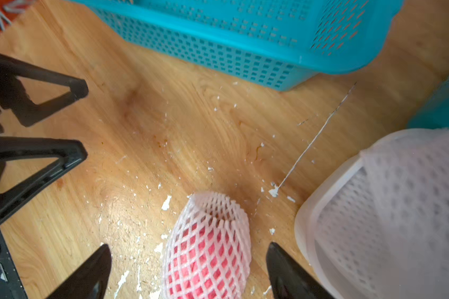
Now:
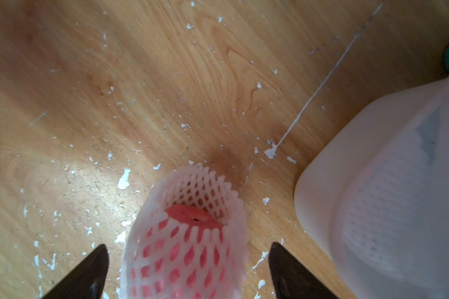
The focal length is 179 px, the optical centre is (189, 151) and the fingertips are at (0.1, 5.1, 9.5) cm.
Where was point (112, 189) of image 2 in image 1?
[158, 209]
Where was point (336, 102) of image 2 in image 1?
[323, 158]
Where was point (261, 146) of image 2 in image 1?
[266, 186]
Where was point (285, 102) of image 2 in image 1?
[282, 156]
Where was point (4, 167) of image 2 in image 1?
[95, 188]
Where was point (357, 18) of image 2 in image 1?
[330, 103]
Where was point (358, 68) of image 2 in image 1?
[337, 135]
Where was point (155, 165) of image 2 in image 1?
[188, 194]
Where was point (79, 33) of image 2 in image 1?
[152, 113]
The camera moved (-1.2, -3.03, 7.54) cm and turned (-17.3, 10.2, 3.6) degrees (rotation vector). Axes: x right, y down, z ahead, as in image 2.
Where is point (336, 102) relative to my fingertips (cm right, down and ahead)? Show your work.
In image 1: (323, 158)
Lens distortion: small
With the camera's turn undone = (323, 158) rotated by (17.3, -10.2, -3.6) degrees = (281, 98)
Shift in x = 281 - 336 = -55 px
Pixels from centre = 281 - 189 = 92 px
Depth = (focal length * move right - pixels from centre * move ahead) / shift = (179 * (-1.2) - 92 * 7.54) / (-55) = (-214.8 - 693.68) / (-55) = -908.48 / (-55) = 16.5 cm
Right of the camera ~ 13.6 cm
Down from the camera ~ -4.2 cm
From the fingertips = (right, down, depth) - fingertips = (13.6, -4.2, 16.5) - (0.1, 5.1, 9.5) = (13.5, -9.3, 7.0) cm
Between the fingers? no
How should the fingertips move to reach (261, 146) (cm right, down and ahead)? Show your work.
In image 1: (266, 186)
Lens distortion: small
With the camera's turn undone = (266, 186) rotated by (17.3, -10.2, -3.6) degrees = (230, 127)
Shift in x = 230 - 261 = -31 px
Pixels from centre = 230 - 189 = 41 px
Depth = (focal length * move right - pixels from centre * move ahead) / shift = (179 * (-1.2) - 41 * 7.54) / (-31) = (-214.8 - 309.14) / (-31) = -523.94 / (-31) = 16.9 cm
Right of the camera = (x - centre x) * depth / focal length = (261 - 189) * 16.9 / 179 = 6.8 cm
Down from the camera = (y - centre y) * depth / focal length = (146 - 151) * 16.9 / 179 = -0.5 cm
From the fingertips = (right, down, depth) - fingertips = (6.8, -0.5, 16.9) - (0.1, 5.1, 9.5) = (6.7, -5.6, 7.4) cm
Between the fingers? no
